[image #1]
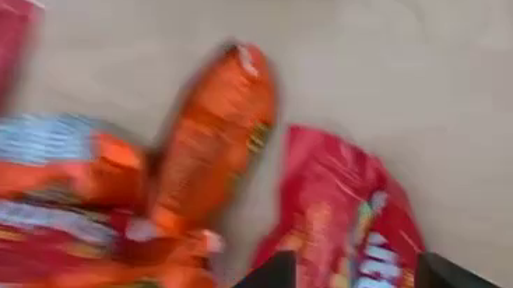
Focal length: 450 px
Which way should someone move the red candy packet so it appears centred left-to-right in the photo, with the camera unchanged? left
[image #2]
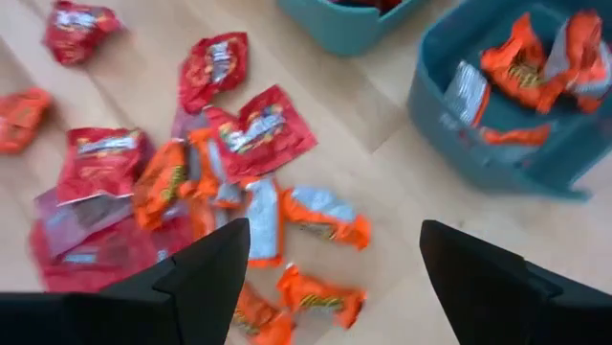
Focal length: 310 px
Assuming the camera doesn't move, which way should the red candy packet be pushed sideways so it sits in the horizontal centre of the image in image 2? right
